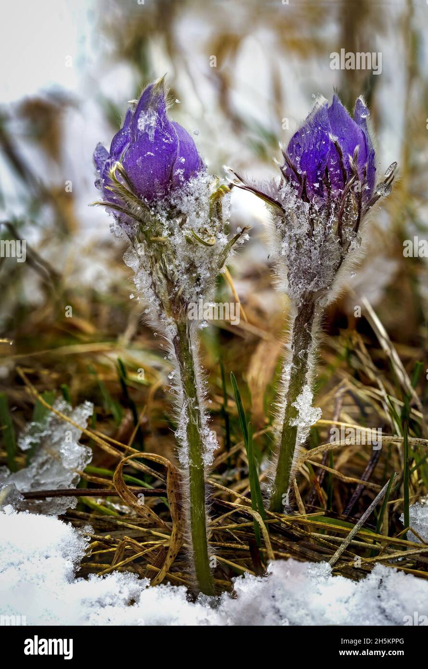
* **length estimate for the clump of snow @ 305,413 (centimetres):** 1.3
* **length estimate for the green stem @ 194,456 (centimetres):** 6.0
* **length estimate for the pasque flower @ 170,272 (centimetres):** 10.6
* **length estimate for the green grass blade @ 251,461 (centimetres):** 4.1
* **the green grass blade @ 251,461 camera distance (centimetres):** 18.9
